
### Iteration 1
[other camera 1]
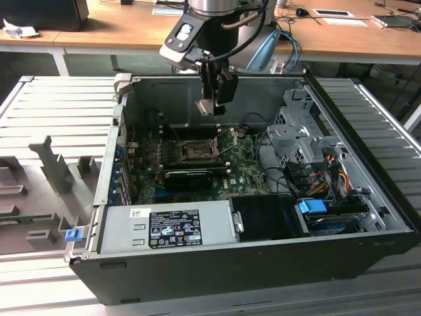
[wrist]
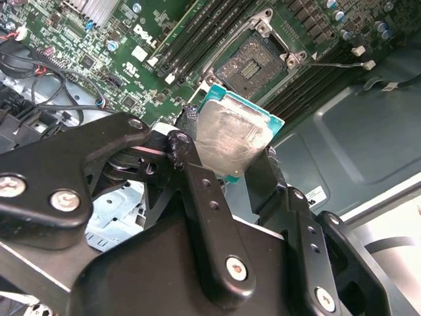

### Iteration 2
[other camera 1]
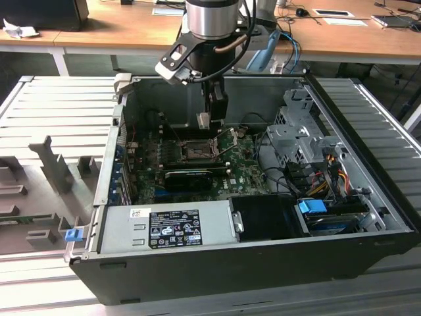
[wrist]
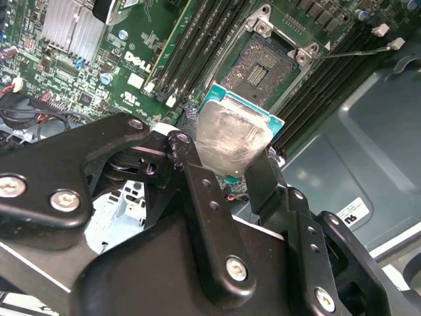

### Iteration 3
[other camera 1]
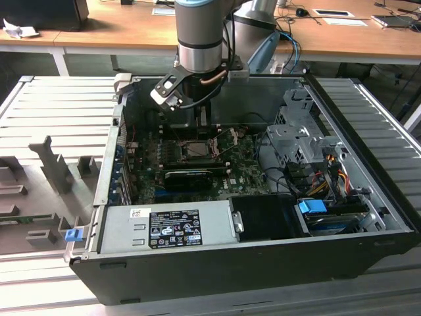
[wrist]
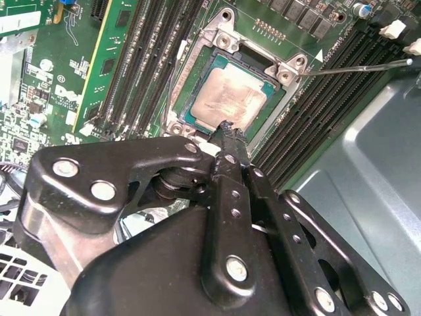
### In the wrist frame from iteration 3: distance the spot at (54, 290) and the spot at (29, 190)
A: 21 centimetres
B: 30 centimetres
A

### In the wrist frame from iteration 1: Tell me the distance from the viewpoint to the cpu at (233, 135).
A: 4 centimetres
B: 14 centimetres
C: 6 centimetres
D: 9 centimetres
B

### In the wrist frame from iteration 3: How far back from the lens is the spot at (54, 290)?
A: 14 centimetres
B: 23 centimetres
B

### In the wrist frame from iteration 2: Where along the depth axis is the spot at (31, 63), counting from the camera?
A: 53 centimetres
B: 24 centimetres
B

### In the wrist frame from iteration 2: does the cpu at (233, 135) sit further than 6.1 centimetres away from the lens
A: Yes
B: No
A

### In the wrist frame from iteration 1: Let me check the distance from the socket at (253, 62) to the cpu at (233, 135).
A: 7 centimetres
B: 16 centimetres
B

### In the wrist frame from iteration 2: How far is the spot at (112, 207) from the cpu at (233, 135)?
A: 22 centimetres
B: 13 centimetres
A

